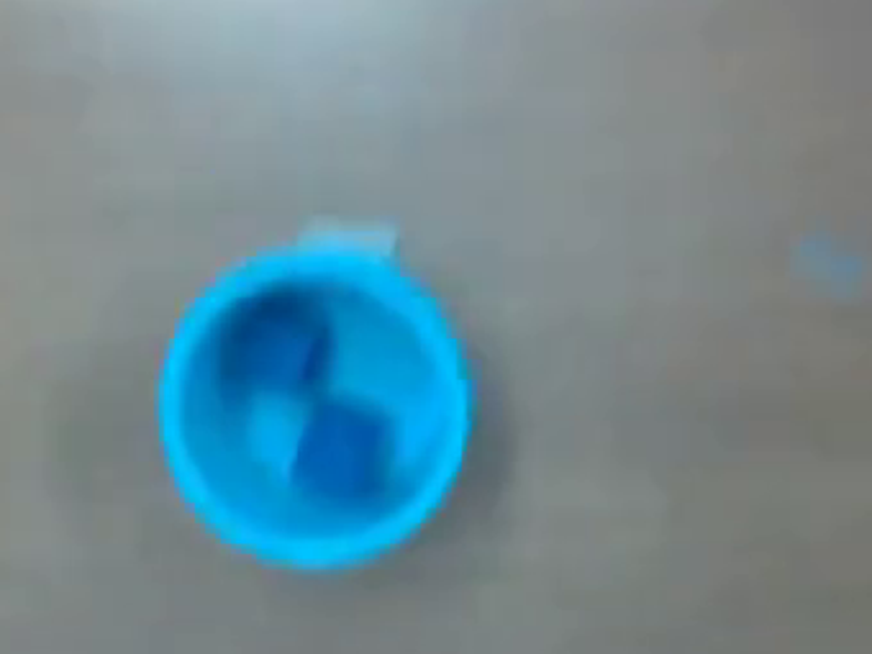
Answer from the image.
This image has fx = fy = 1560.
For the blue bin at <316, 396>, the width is 101 mm.
